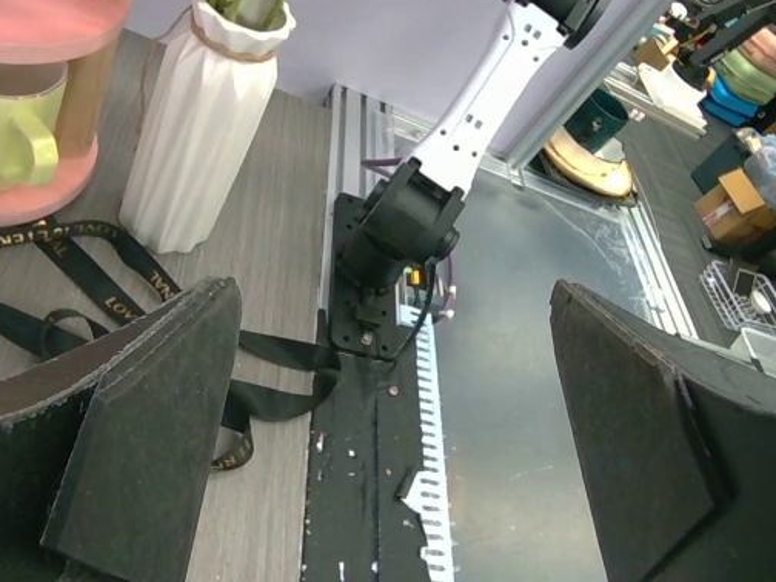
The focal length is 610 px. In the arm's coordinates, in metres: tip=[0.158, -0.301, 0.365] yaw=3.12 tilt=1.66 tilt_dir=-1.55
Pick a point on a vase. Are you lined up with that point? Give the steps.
Vase: at (216, 80)
Where the gripper would land if lowered straight down: below the picture
Error right in the picture ~ -0.063 m
Error up in the picture ~ 0.262 m
Picture right, in the arm's axes = (cos(yaw), sin(yaw)) = (cos(3.12), sin(3.12)) = (-1.000, 0.022)
Picture up, in the arm's axes = (-sin(yaw), cos(yaw)) = (-0.022, -1.000)
Move = error right * picture right + error up * picture up = -0.063 * (-1.000, 0.022) + 0.262 * (-0.022, -1.000) = (0.057, -0.263) m
Goal = tip + move = (0.158, -0.301) + (0.057, -0.263) = (0.215, -0.564) m
Length of the move = sqrt(0.057**2 + (-0.263)**2) = 0.269 m
Lined up (within 0.02 m)? 0.269 >= 0.02, so no
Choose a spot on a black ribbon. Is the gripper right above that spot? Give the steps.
Black ribbon: at (39, 336)
Where the gripper would land if lowered straight down: below the picture
Error right in the picture ~ -0.118 m
Error up in the picture ~ 0.151 m
Picture right, in the arm's axes = (cos(yaw), sin(yaw)) = (cos(3.12), sin(3.12)) = (-1.000, 0.022)
Picture up, in the arm's axes = (-sin(yaw), cos(yaw)) = (-0.022, -1.000)
Move = error right * picture right + error up * picture up = -0.118 * (-1.000, 0.022) + 0.151 * (-0.022, -1.000) = (0.115, -0.154) m
Goal = tip + move = (0.158, -0.301) + (0.115, -0.154) = (0.273, -0.455) m
Length of the move = sqrt(0.115**2 + (-0.154)**2) = 0.192 m
Lined up (within 0.02 m)? 0.192 >= 0.02, so no
